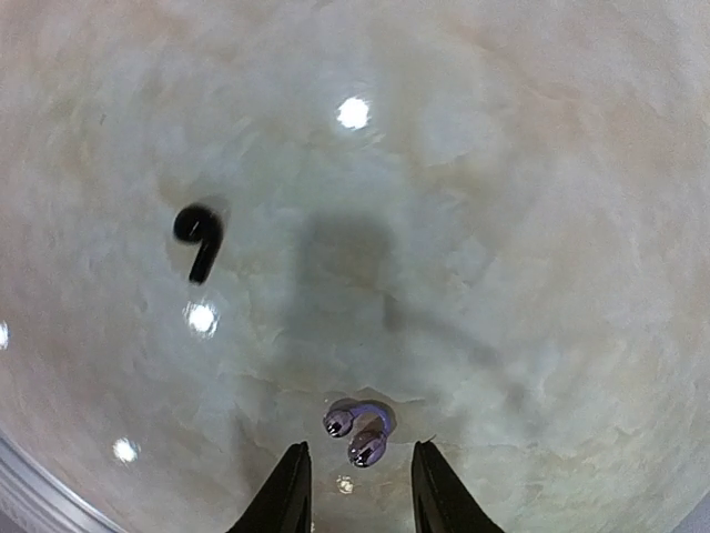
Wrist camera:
fingertips to the silvery-purple clip-shaped earbud - 3 inches
